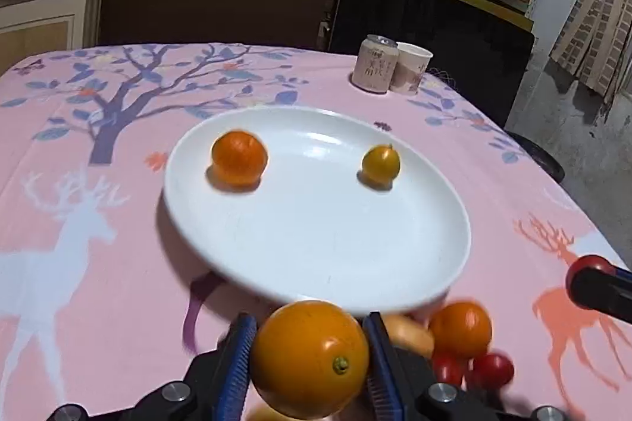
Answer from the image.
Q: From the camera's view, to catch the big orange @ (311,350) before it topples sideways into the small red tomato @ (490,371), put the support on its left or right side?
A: right
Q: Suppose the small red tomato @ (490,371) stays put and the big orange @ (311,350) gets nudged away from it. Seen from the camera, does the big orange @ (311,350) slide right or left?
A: left
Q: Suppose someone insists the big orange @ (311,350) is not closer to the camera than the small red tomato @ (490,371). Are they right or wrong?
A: wrong
